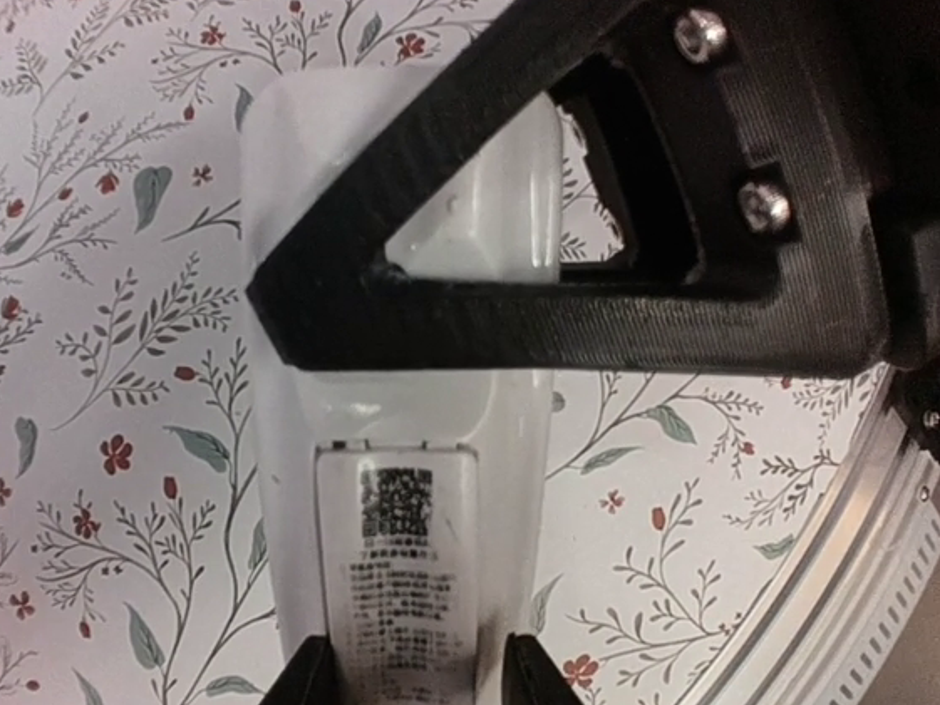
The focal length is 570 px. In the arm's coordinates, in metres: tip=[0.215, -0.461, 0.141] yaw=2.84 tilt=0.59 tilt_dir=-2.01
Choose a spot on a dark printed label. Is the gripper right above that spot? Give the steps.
Dark printed label: at (396, 620)
Where the gripper would land: (421, 664)
Error right in the image ≈ -0.004 m
Error up in the image ≈ 0.010 m
Image right, in the arm's axes = (cos(yaw), sin(yaw)) = (cos(2.84), sin(2.84)) = (-0.955, 0.297)
Image up, in the arm's axes = (-sin(yaw), cos(yaw)) = (-0.297, -0.955)
Move = error right × image right + error up × image up = -0.004 × (-0.955, 0.297) + 0.010 × (-0.297, -0.955) = (0.001, -0.011) m
New position = tip + move = (0.215, -0.461) + (0.001, -0.011) = (0.216, -0.472) m
Distance to move = √(0.001² + (-0.011)²) = 0.011 m
Lined up (within 0.02 m)? 0.011 < 0.02, so yes
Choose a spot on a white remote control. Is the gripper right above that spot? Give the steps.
White remote control: at (391, 528)
Where the gripper would land: (421, 664)
Error right in the image ≈ -0.005 m
Error up in the image ≈ 0.027 m
Image right, in the arm's axes = (cos(yaw), sin(yaw)) = (cos(2.84), sin(2.84)) = (-0.955, 0.297)
Image up, in the arm's axes = (-sin(yaw), cos(yaw)) = (-0.297, -0.955)
Move = error right × image right + error up × image up = -0.005 × (-0.955, 0.297) + 0.027 × (-0.297, -0.955) = (-0.003, -0.027) m
New position = tip + move = (0.215, -0.461) + (-0.003, -0.027) = (0.212, -0.488) m
Distance to move = √((-0.003)² + (-0.027)²) = 0.027 m
Lined up (within 0.02 m)? 0.027 ≥ 0.02, so no
